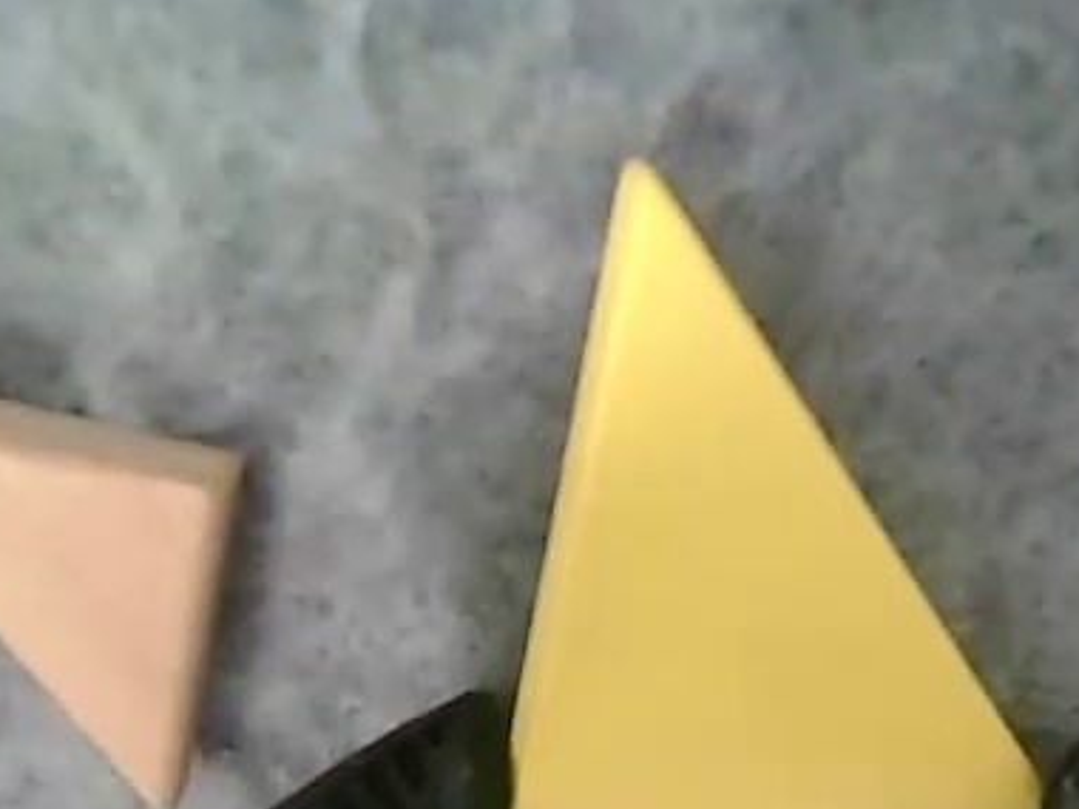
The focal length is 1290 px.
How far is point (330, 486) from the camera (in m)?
0.111
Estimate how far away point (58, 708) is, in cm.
12.2
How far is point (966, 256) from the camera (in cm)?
10.3
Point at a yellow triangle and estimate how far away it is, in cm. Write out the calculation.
Pixel: (765, 756)
Edges: (522, 672), (1030, 769)
Size in pixels = √((1030 - 522)² + (769 - 672)²) = 517 px
Physical size ≈ 4.6 cm
Distance = focal length · physical size / size in pixels = 1290 · 4.6 / 517 = 11.5 cm
